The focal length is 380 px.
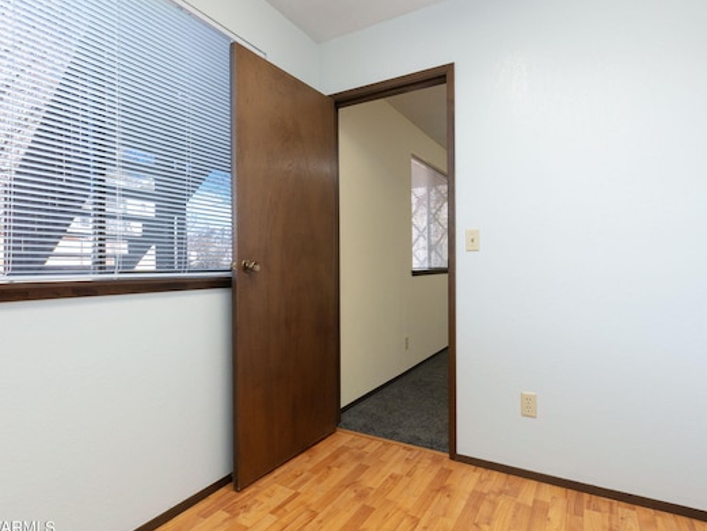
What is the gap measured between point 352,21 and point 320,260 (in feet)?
4.60

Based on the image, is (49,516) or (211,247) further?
(211,247)

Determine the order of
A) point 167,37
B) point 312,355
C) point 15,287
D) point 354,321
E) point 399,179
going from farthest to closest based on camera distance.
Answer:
point 399,179 > point 354,321 > point 312,355 > point 167,37 > point 15,287

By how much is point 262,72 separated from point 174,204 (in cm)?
76

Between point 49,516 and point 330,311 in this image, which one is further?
point 330,311

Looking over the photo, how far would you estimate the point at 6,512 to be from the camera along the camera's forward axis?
1148 mm

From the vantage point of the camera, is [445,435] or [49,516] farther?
[445,435]

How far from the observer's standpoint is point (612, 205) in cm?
162

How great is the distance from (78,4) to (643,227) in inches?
90.3

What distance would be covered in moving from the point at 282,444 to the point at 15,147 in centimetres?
164

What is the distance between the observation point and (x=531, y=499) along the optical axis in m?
1.65

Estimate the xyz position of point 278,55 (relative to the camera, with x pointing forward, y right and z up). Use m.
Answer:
(2.15, -0.41, 1.18)

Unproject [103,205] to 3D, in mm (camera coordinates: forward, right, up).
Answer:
(1421, -902, 217)

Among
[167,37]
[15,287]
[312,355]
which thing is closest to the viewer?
[15,287]

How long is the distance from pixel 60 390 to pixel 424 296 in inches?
124

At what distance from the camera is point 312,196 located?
2.17 metres

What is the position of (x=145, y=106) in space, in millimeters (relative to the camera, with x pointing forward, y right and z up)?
(1549, -822, 632)

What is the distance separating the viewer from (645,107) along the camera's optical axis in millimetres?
1549

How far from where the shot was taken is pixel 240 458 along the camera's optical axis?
1753 mm

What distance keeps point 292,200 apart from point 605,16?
5.46 feet

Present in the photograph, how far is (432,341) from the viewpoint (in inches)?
161

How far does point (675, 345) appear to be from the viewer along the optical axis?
4.95ft

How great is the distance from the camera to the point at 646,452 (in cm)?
156
